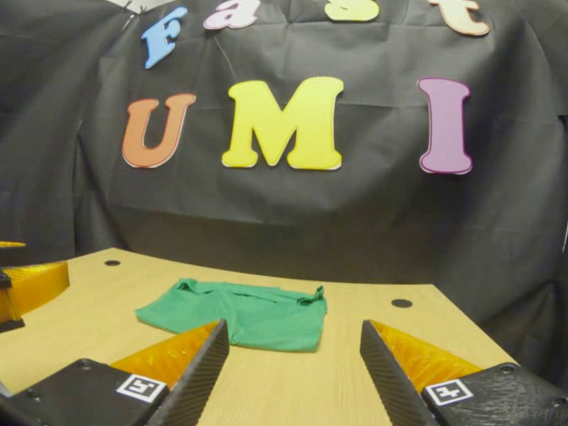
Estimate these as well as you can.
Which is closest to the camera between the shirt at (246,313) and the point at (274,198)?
The shirt at (246,313).
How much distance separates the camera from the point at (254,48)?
29.8 inches.
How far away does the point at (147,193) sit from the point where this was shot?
32.7 inches.
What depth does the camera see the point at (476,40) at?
21.2 inches.
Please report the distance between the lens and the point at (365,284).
27.9 inches.
